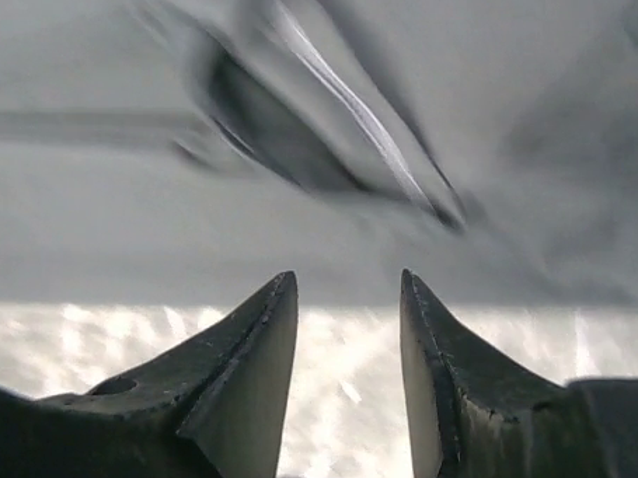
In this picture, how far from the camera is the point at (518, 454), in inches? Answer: 1.8 in.
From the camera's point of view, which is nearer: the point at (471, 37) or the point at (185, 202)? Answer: The point at (471, 37).
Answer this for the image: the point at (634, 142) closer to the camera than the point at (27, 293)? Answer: Yes.
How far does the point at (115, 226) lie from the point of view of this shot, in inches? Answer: 11.3 in.
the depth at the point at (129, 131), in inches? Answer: 10.2 in.
